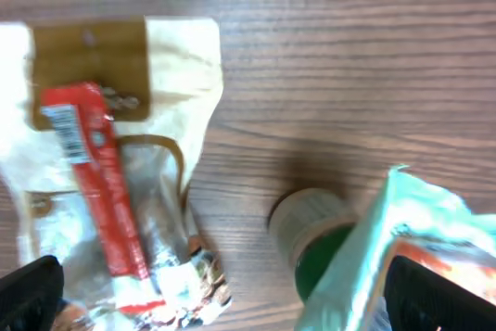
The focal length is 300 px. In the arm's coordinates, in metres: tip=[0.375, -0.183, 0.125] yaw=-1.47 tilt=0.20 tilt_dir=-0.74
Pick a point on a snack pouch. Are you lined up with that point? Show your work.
Snack pouch: pixel (108, 167)
Going straight down, the gripper lands at: (191, 157)
Offset right in the picture ≈ -0.053 m
Offset up in the picture ≈ 0.003 m
Picture right, in the arm's axes = (cos(yaw), sin(yaw)) = (cos(-1.47), sin(-1.47)) = (0.101, -0.995)
Picture up, in the arm's axes = (-sin(yaw), cos(yaw)) = (0.995, 0.101)
Move = offset right × picture right + offset up × picture up = -0.053 × (0.101, -0.995) + 0.003 × (0.995, 0.101) = (-0.002, 0.053) m
Goal = tip + move = (0.375, -0.183) + (-0.002, 0.053) = (0.373, -0.130) m
Length of the move = √((-0.002)² + 0.053²) = 0.053 m
Lined up (within 0.02 m)? 0.053 ≥ 0.02, so no
